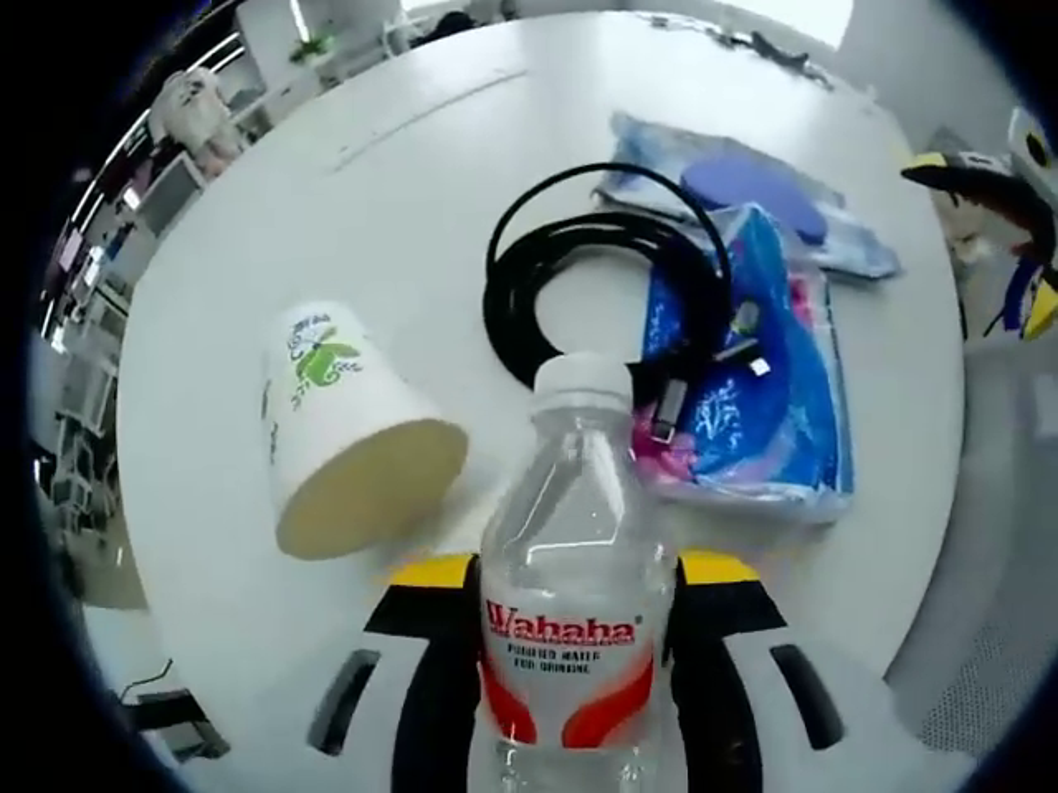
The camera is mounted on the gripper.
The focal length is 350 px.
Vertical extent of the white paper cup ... 7 centimeters
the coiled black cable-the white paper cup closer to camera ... The white paper cup
